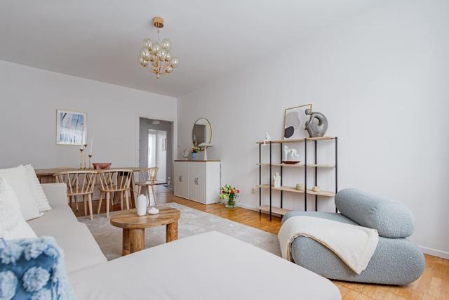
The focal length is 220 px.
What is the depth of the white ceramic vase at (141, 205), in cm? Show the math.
Edges: (141, 194), (141, 216)
Actual size ≈ 20.1 cm
Size in the image = 216 - 194 = 22 px
Distance = focal length · actual size / size in the image = 220 · 20.1 / 22 = 201.0 cm
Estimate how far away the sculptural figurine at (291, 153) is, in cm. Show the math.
Edges: (284, 154), (299, 154)
Actual size ≈ 22.3 cm
Size in the image = 299 - 284 = 15 px
Distance = focal length · actual size / size in the image = 220 · 22.3 / 15 = 327.1 cm
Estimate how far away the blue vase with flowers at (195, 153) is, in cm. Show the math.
Edges: (196, 146), (195, 160)
Actual size ≈ 32.1 cm
Size in the image = √((196 - 195)² + (160 - 146)²) = 14 px
Distance = focal length · actual size / size in the image = 220 · 32.1 / 14 = 504.4 cm
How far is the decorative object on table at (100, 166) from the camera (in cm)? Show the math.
Edges: (92, 165), (111, 165)
Actual size ≈ 32.5 cm
Size in the image = 111 - 92 = 19 px
Distance = focal length · actual size / size in the image = 220 · 32.5 / 19 = 376.3 cm
